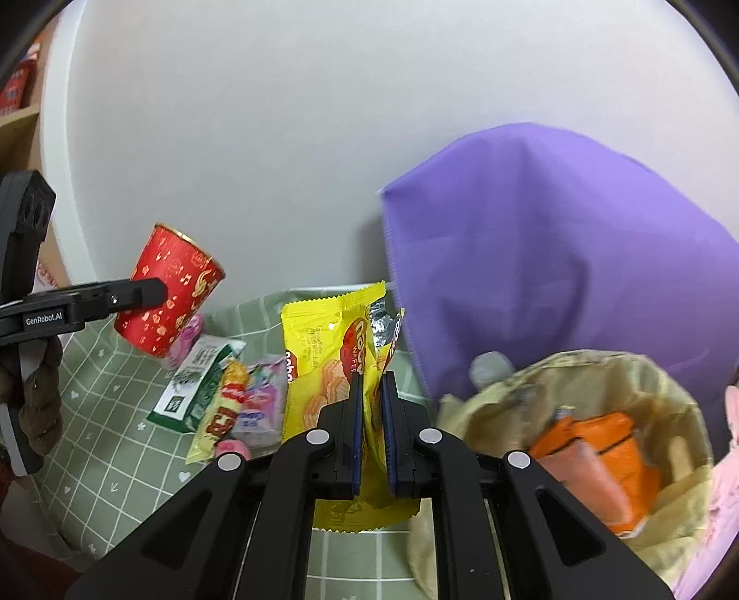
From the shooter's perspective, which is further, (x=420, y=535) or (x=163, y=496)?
(x=163, y=496)

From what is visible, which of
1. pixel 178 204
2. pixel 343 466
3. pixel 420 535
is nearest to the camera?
pixel 343 466

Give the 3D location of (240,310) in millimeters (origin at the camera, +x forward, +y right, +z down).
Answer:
(395, -184, -2)

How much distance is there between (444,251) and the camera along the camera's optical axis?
28.8 cm

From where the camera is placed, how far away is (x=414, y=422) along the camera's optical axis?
0.276 ft

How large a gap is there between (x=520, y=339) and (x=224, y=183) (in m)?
0.389

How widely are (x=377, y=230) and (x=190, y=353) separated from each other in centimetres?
30.5

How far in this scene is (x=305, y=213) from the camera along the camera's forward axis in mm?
322

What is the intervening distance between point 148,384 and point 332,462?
428mm

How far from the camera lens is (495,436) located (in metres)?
0.171

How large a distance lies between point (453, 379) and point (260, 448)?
0.741 feet

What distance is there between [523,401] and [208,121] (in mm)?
429

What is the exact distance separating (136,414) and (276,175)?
37.8cm

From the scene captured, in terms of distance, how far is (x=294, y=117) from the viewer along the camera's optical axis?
0.257 metres

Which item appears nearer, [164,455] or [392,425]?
[392,425]

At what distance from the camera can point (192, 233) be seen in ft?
1.081

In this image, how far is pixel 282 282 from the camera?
1.224 feet

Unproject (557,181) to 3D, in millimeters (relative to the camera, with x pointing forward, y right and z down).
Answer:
(222, 195, -134)

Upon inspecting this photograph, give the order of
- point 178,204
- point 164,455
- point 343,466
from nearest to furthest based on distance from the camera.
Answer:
point 343,466
point 164,455
point 178,204

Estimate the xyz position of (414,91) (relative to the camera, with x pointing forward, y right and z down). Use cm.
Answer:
(24.0, 5.2, -24.0)

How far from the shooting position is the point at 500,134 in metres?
0.240

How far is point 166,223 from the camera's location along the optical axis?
1.043ft

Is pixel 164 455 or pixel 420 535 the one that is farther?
pixel 164 455
